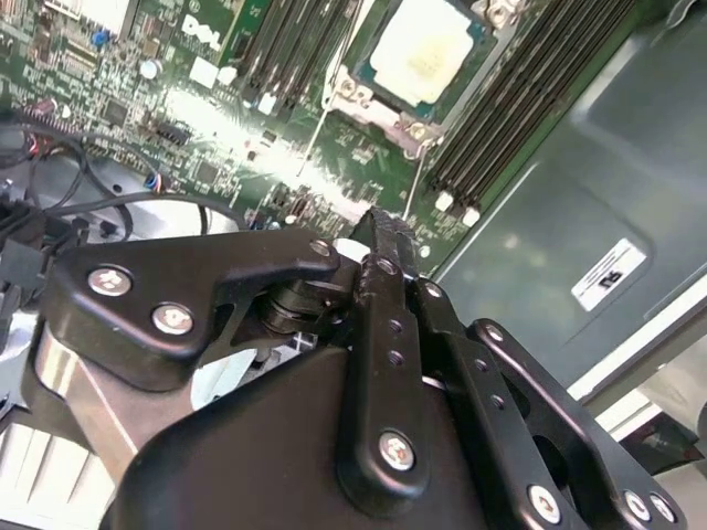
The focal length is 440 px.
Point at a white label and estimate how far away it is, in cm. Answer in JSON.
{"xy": [624, 258], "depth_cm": 17.2}
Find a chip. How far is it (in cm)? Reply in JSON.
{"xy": [116, 110], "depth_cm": 24.7}
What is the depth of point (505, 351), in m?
0.111
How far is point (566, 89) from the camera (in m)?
0.241
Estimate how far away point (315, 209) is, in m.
0.280
